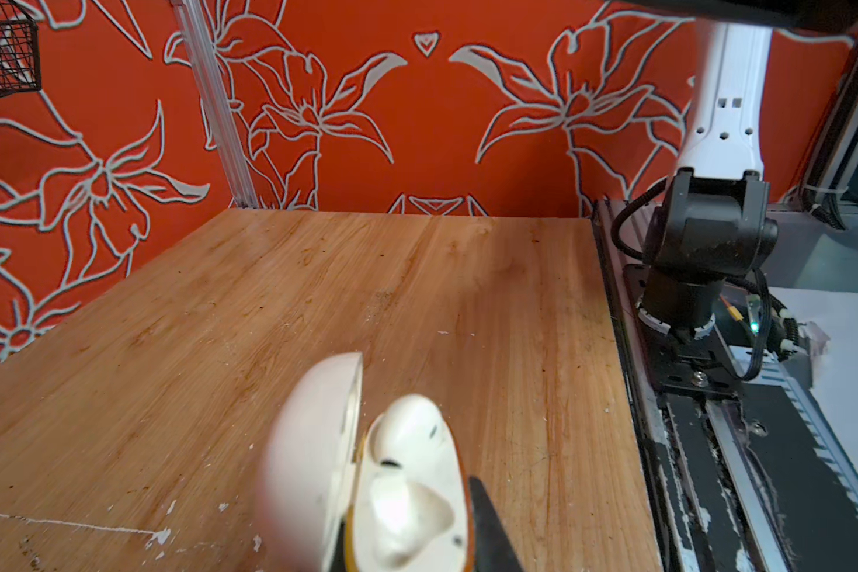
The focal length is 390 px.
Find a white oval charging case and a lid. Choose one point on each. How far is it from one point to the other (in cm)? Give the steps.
White oval charging case: pixel (403, 502), depth ≈ 6.9 cm
Lid: pixel (305, 482), depth ≈ 6.6 cm
Gap across the image ≈ 1.7 cm
Depth gap = 6.9 − 6.6 = 0.3 cm
Straight-line distance = √(gap across the image² + depth gap²) = √(1.7² + 0.3²) = 1.7 cm
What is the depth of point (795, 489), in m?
0.274
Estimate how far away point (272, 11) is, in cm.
69.5
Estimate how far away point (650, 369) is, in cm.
36.7
